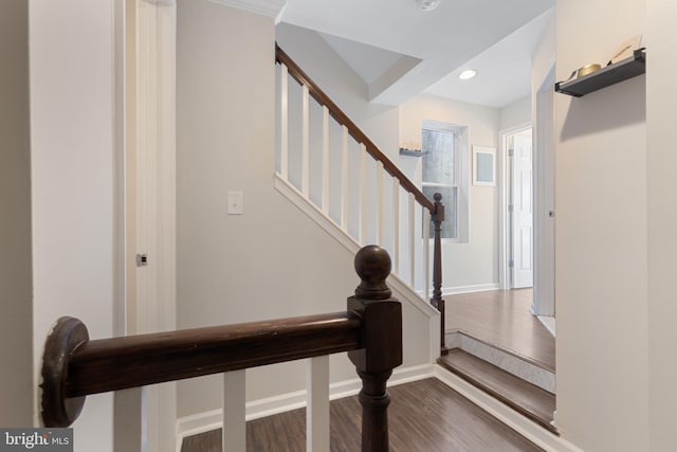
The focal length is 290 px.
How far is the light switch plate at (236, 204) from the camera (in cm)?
167.2
